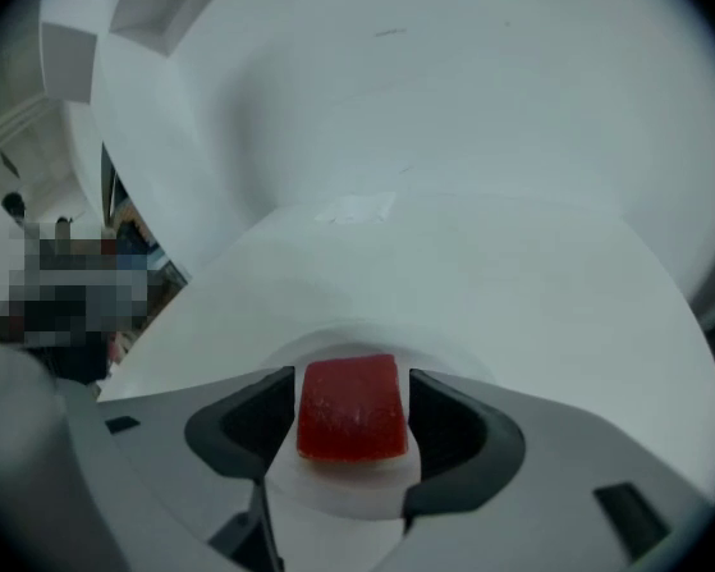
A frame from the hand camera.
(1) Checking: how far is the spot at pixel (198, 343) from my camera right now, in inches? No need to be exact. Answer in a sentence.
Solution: From the lens, the spot at pixel (198, 343) is about 8 inches away.
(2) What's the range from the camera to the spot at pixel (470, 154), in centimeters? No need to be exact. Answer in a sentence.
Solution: The spot at pixel (470, 154) has a depth from the camera of 25 centimeters.
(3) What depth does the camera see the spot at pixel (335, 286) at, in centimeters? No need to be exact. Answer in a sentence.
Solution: Seen from the camera, the spot at pixel (335, 286) lies at a depth of 22 centimeters.
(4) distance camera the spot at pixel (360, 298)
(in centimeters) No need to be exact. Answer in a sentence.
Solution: Relative to the camera, the spot at pixel (360, 298) sits at a depth of 20 centimeters.
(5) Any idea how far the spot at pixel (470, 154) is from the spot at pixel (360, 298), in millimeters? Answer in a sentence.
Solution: The estimated distance from the spot at pixel (360, 298) to the spot at pixel (470, 154) is 290 millimeters.
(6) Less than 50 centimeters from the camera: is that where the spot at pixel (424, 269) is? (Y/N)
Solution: Y
